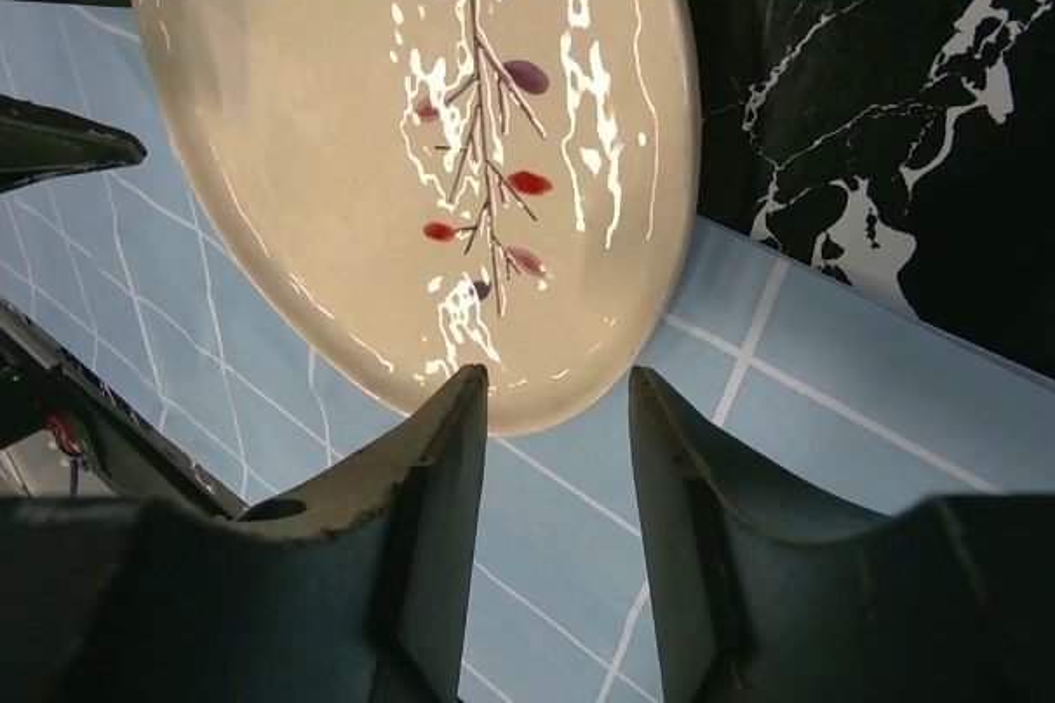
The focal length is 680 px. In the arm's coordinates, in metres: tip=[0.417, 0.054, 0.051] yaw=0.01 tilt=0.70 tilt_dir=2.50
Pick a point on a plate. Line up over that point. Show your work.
Plate: pixel (423, 72)
Spot straight below the gripper: (619, 328)
Gap right in the image ≈ -0.060 m
Gap up in the image ≈ 0.057 m
Image right, in the arm's axes = (cos(yaw), sin(yaw)) = (cos(0.01), sin(0.01)) = (1.000, 0.010)
Image up, in the arm's axes = (-sin(yaw), cos(yaw)) = (-0.010, 1.000)
Move = gap right * image right + gap up * image up = -0.060 * (1.000, 0.010) + 0.057 * (-0.010, 1.000) = (-0.061, 0.056) m
Target = tip + move = (0.417, 0.054) + (-0.061, 0.056) = (0.356, 0.110) m
Distance to move = sqrt((-0.061)^2 + 0.056^2) = 0.083 m
Lined up before the move (within 0.02 m)? 0.083 >= 0.02, so no
